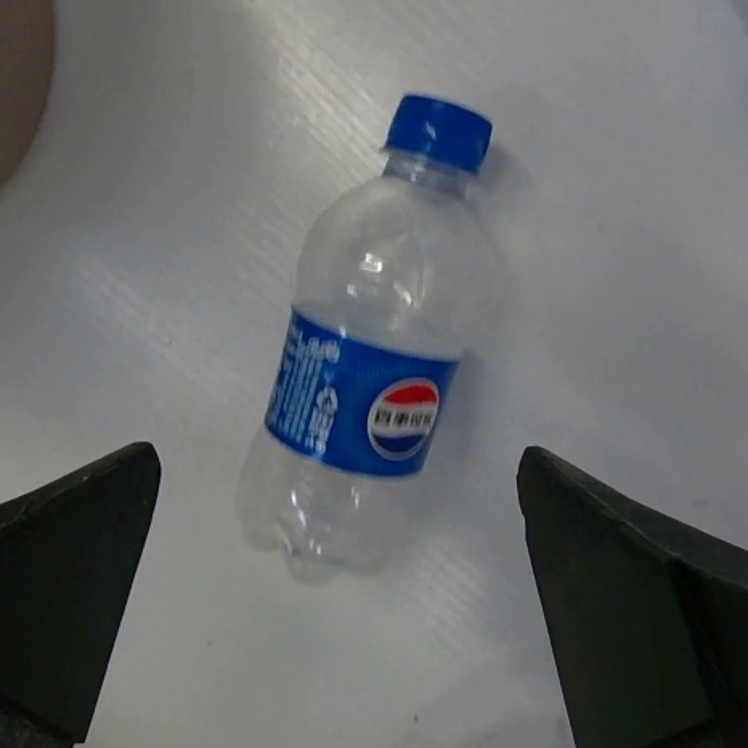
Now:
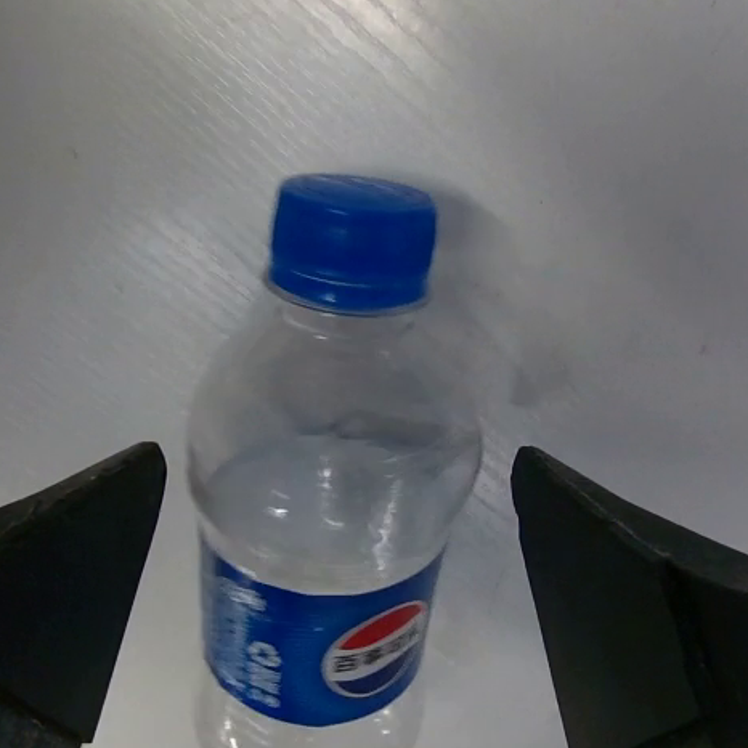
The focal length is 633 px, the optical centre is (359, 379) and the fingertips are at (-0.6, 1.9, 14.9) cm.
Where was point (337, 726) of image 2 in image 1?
[367, 477]
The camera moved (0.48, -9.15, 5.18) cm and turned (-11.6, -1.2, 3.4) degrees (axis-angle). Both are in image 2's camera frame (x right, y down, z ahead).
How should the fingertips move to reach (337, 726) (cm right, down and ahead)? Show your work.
Same point in image 1: (367, 477)
Lens distortion: small
Corrected for the turn = (367, 477) rotated by (11.6, 1.2, -3.4) degrees = (382, 347)
Disparity in y = 347 - 726 = -379 px
Pixels from centre = 347 - 379 = -32 px
Depth = (focal length · move down - pixels from centre · move ahead) / disparity = (633 · (-9.15) - (-32) · 5.18) / (-379) = (-5791.95 - (-165.76)) / (-379) = -5626.19 / (-379) = 14.8 cm
Right of the camera = (x - centre x) · depth / focal length = (337 - 359) · 14.8 / 633 = -0.5 cm
Down from the camera = (y - centre y) · depth / focal length = (726 - 379) · 14.8 / 633 = 8.1 cm
Offset = (right, down, depth) - fingertips = (-0.5, 8.1, 14.8) - (-0.6, 1.9, 14.9) = (0.1, 6.2, -0.1) cm
Would the fingertips close on that exact spot? no
